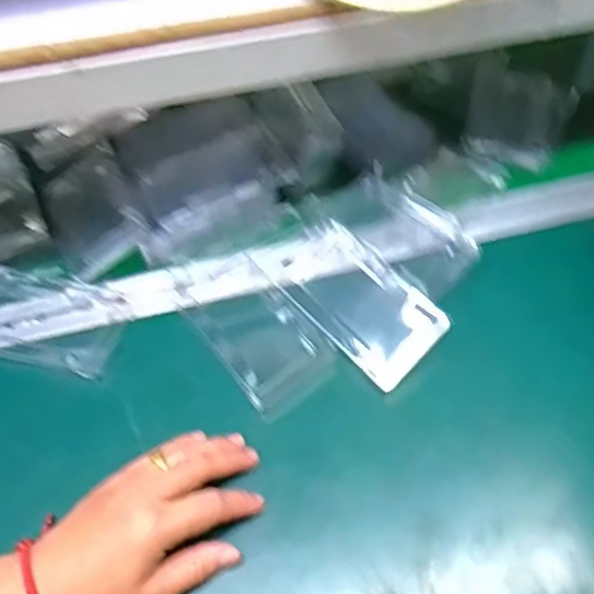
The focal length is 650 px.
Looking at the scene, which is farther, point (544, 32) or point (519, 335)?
point (519, 335)

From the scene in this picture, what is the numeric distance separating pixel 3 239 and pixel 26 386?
14.9cm

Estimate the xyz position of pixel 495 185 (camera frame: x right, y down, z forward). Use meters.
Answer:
(0.185, -0.104, 0.589)

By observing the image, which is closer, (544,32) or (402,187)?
(544,32)

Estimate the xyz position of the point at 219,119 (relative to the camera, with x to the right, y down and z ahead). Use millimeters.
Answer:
(-77, -176, 636)

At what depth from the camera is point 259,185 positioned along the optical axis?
0.562m

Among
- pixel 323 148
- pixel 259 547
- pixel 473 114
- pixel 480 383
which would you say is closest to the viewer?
pixel 259 547

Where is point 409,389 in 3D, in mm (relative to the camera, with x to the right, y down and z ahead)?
(85, 69, 486)

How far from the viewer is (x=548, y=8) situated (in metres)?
0.430

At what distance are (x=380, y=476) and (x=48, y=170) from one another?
0.391m

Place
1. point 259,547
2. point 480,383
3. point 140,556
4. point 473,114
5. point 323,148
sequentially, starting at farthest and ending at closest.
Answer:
1. point 473,114
2. point 323,148
3. point 480,383
4. point 259,547
5. point 140,556

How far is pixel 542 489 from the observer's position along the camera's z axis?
1.543 ft

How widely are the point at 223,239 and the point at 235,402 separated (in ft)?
0.518

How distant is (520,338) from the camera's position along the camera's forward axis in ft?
1.614

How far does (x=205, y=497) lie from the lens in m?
0.418

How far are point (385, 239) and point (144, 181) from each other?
218 mm

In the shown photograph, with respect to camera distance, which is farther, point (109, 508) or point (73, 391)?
point (73, 391)

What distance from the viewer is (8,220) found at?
0.588 meters

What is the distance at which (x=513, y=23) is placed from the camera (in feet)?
1.431

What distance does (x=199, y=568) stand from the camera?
1.373ft

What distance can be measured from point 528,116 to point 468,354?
27.4 cm

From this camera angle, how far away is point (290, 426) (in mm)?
481

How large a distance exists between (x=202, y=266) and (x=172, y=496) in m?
0.218
